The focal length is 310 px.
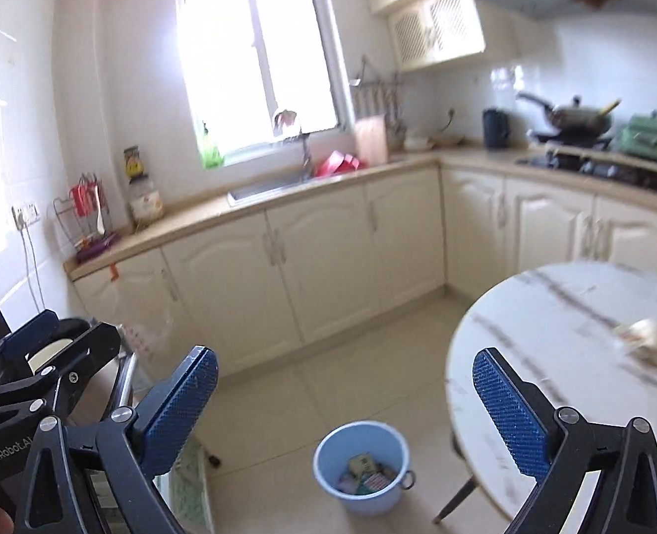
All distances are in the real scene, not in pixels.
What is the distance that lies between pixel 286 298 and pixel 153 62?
4.798 ft

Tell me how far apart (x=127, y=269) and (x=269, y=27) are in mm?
1603

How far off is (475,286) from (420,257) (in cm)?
31.9

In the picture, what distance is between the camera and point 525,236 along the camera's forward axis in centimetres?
101.2

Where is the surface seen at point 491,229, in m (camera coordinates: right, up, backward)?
(0.699, 0.162, -1.184)

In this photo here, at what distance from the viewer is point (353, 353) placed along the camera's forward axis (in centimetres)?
142.1

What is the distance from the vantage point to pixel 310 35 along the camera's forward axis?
5.082 feet

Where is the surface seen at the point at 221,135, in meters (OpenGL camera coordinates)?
(-0.614, 0.744, -1.561)

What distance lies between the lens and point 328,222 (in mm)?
1239

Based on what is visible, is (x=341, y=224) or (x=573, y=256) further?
(x=341, y=224)

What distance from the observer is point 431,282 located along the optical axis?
159.0cm

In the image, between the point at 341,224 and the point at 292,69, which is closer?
the point at 341,224

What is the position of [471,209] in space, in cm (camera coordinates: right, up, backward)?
(63.9, 25.6, -125.1)

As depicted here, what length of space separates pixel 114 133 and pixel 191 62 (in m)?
0.593

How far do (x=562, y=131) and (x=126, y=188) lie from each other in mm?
1981

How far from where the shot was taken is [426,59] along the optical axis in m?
1.422

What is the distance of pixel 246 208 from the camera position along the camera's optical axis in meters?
1.095

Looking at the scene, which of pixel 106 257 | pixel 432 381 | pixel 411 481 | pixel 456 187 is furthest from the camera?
pixel 456 187

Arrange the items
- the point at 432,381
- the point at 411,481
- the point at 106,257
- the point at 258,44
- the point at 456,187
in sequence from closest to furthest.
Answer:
1. the point at 411,481
2. the point at 106,257
3. the point at 432,381
4. the point at 456,187
5. the point at 258,44

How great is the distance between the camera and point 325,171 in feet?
4.795

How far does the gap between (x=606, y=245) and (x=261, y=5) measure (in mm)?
2173

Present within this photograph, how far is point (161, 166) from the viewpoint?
4.551 ft
